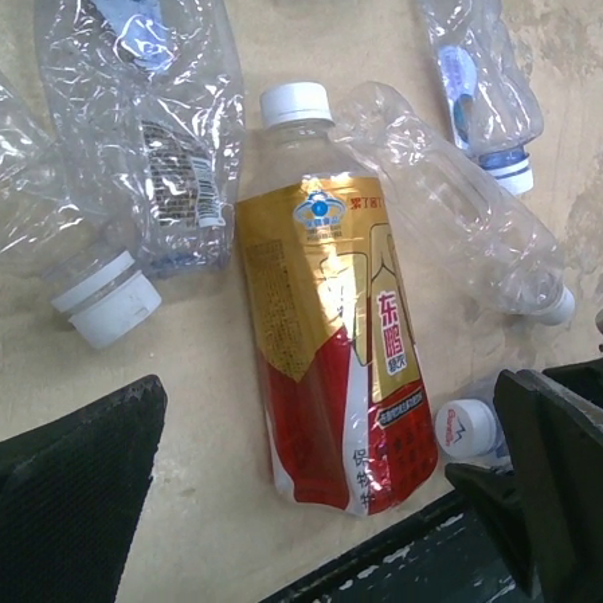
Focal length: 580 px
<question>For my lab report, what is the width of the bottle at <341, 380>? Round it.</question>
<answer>about 3 inches</answer>
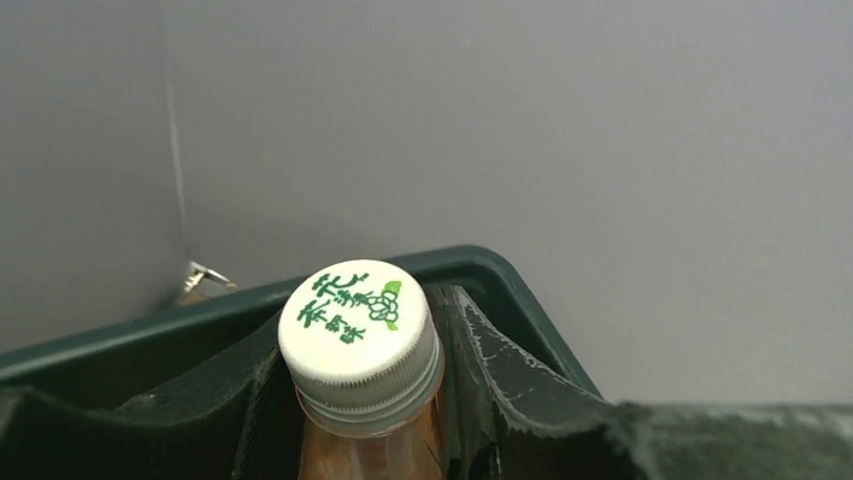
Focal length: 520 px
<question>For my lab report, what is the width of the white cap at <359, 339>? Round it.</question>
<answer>about 1 inch</answer>
